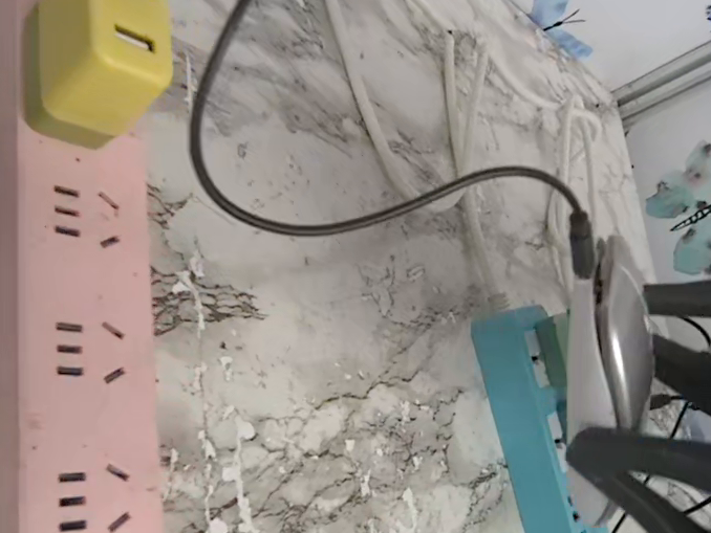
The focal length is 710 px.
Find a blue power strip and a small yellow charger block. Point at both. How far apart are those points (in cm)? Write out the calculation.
Blue power strip: pixel (529, 404), depth ≈ 42.5 cm
Small yellow charger block: pixel (95, 28), depth ≈ 19.4 cm
Difference in the image plane ≈ 21.2 cm
Depth difference = 42.5 - 19.4 = 23.1 cm
Straight-line distance = √(difference in the image plane² + depth difference²) = √(21.2² + 23.1²) = 31.4 cm
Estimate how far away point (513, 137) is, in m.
0.569
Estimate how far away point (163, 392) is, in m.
0.264
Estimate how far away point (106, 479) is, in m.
0.210
